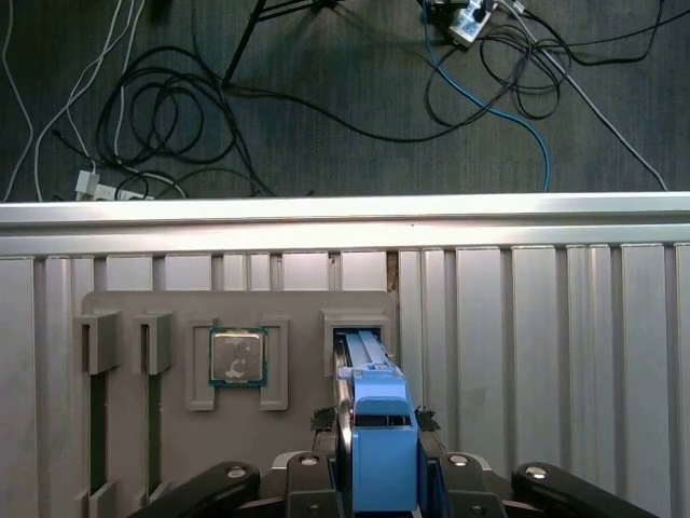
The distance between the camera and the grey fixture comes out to 11.1 in.
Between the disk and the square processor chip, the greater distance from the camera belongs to the square processor chip.
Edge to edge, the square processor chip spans 1.4 in.
